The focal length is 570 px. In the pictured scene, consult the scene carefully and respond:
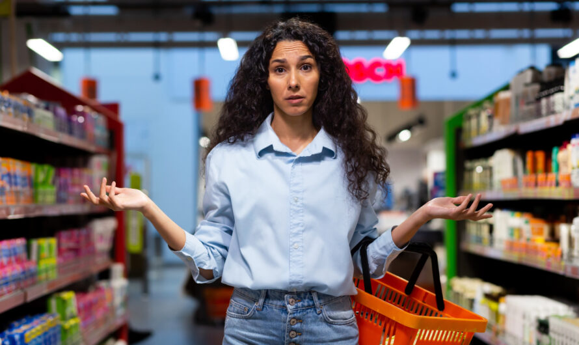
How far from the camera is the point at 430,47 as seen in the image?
36.7 ft

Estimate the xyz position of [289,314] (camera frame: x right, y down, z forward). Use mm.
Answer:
(-1, 434, 1739)

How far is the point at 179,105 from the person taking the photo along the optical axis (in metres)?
13.9

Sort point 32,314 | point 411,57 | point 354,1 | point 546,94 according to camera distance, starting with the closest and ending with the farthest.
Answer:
point 546,94, point 32,314, point 354,1, point 411,57

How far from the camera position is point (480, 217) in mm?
1713

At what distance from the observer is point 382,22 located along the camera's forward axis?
9953 mm

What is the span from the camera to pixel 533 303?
3.33 m

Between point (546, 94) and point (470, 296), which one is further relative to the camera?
point (470, 296)

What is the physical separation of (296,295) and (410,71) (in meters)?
11.8

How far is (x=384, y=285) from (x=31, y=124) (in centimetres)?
238

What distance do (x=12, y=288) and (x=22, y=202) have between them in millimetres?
518

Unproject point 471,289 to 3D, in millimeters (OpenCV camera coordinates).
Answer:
(1449, 931, 4523)

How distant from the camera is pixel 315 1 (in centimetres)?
923

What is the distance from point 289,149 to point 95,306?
3.39 metres

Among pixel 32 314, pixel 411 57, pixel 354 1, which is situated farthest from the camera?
pixel 411 57

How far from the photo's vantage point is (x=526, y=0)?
9078 millimetres

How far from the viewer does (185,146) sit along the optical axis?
13734mm

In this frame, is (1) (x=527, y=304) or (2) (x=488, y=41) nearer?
(1) (x=527, y=304)

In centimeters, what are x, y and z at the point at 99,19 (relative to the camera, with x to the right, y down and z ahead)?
(-329, -265, 982)

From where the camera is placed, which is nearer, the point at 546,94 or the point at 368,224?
the point at 368,224

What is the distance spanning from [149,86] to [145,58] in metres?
0.95

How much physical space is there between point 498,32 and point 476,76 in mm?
2794

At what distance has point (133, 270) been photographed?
36.4 ft
